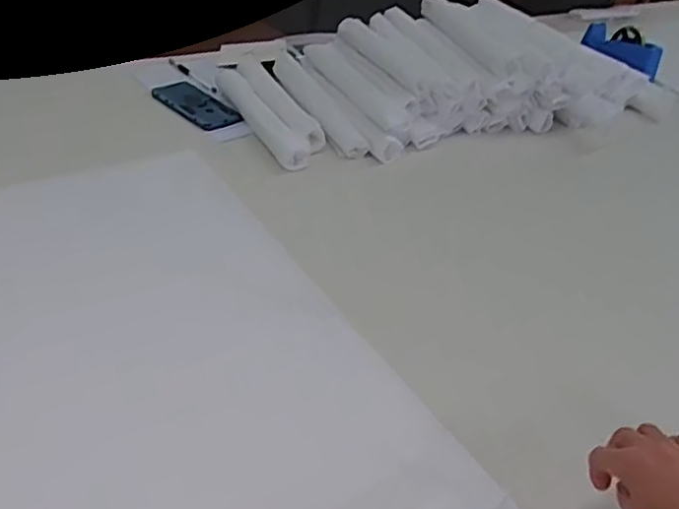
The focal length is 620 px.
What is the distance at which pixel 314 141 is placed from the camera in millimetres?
950

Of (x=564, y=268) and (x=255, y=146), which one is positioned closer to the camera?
(x=255, y=146)

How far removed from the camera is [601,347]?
1.404 meters

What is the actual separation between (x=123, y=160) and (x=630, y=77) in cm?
88.0

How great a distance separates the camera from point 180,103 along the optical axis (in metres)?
1.003

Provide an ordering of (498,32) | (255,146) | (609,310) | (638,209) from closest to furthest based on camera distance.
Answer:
(255,146) < (498,32) < (638,209) < (609,310)

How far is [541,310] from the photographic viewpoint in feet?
4.634

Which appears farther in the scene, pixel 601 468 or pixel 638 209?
pixel 638 209

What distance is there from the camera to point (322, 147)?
3.063ft

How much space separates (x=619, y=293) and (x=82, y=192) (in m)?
1.096

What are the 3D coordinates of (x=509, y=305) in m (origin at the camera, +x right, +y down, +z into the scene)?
(0.392, 0.118, 1.434)

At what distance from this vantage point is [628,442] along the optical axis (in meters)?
0.498

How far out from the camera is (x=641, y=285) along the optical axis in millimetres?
1315

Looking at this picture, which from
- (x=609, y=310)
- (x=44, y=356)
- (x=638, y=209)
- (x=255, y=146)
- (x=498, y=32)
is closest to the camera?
(x=44, y=356)

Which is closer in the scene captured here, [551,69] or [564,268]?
[551,69]

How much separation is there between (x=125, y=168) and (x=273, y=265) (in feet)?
0.757

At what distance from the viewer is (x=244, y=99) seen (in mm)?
1007

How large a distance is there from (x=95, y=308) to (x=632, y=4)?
58.47 inches

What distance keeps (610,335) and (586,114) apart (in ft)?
1.828

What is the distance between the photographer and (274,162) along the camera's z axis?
0.913 m

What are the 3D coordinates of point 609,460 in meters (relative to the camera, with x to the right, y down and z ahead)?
(0.215, 0.164, 0.494)

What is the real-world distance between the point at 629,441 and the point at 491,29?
0.756 meters

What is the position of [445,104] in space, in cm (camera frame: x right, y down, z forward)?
(17.3, -24.3, 100.5)
